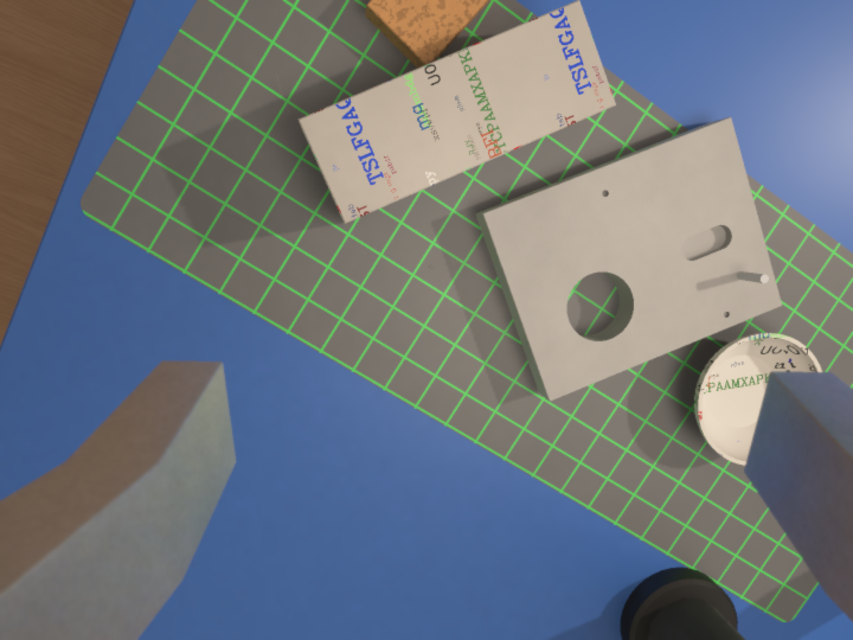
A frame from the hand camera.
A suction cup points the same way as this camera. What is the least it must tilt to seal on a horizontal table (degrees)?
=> 11
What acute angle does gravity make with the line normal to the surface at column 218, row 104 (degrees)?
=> 0
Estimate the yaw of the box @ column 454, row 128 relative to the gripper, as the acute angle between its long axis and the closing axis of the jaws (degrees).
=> 24
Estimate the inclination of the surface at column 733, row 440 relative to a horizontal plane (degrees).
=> 44
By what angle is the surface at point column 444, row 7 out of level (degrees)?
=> 0
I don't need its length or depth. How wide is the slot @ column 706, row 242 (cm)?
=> 1.7
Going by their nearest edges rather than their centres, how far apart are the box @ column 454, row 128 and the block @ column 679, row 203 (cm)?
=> 3.0
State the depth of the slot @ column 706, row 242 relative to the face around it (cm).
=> 0.7
